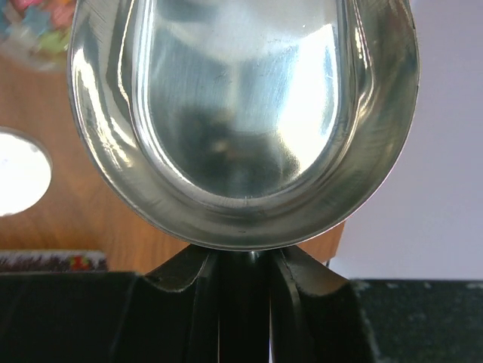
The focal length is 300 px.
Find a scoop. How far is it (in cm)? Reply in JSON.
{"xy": [245, 122], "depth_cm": 11.0}
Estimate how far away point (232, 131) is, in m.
0.111
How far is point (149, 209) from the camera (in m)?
0.097
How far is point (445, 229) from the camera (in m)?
0.524
